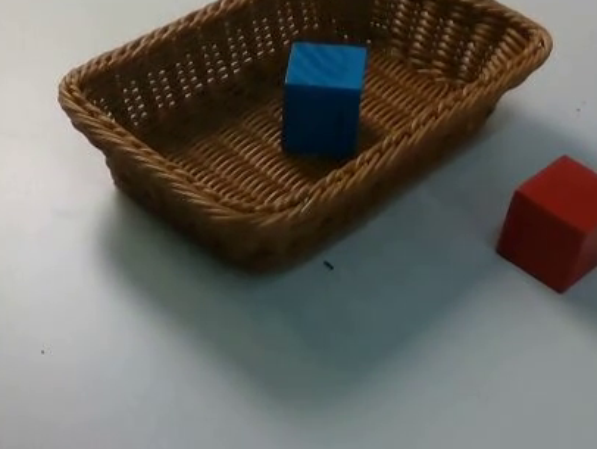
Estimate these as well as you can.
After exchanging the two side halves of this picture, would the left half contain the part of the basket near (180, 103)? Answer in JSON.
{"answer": "no"}
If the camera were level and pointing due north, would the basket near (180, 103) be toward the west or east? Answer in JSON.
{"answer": "west"}
